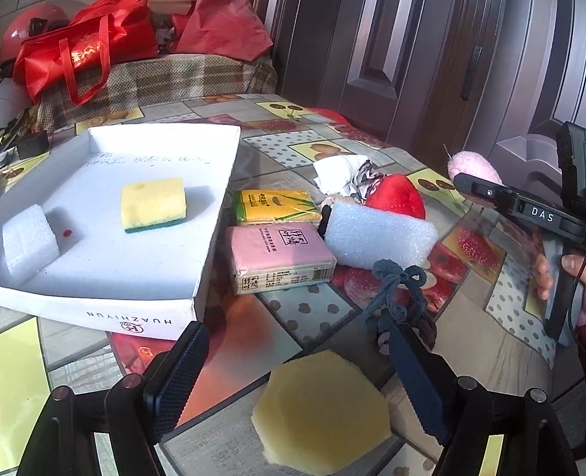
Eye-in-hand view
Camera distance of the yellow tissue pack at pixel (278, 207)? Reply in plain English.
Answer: The distance between the lens and the yellow tissue pack at pixel (278, 207) is 22.9 cm.
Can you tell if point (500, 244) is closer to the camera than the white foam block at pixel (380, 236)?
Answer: no
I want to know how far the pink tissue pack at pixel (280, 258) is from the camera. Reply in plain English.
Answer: The camera sees the pink tissue pack at pixel (280, 258) at a depth of 18.2 cm.
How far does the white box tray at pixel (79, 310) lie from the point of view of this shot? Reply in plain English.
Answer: Looking through the camera, the white box tray at pixel (79, 310) is about 11.5 cm away.
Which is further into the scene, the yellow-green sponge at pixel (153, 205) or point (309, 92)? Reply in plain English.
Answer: Checking the yellow-green sponge at pixel (153, 205) against point (309, 92), the farther from the camera turns out to be point (309, 92).
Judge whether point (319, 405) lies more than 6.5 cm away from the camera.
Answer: yes
